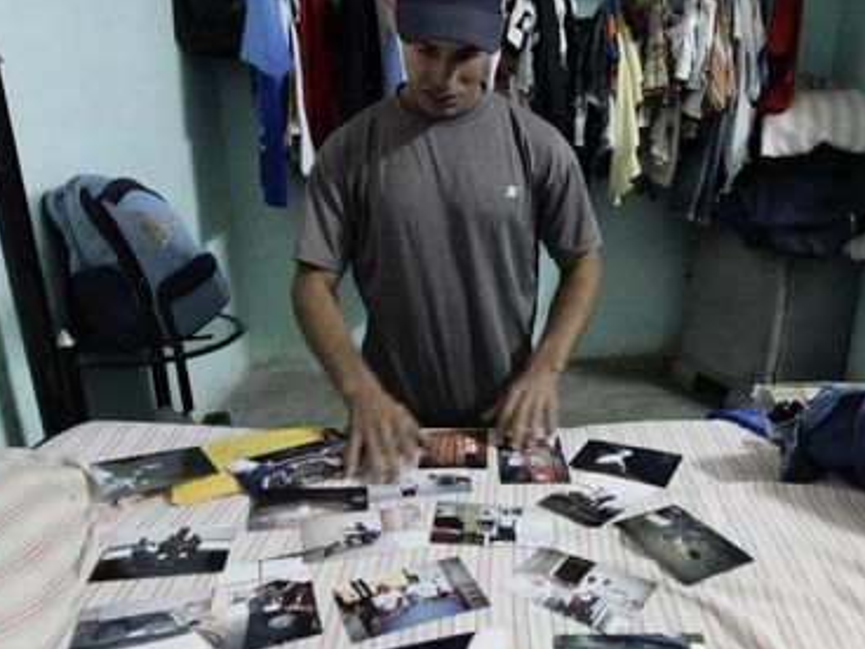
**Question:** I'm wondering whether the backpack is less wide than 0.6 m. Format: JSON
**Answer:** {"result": true}

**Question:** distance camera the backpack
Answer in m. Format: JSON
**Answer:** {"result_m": 1.53}

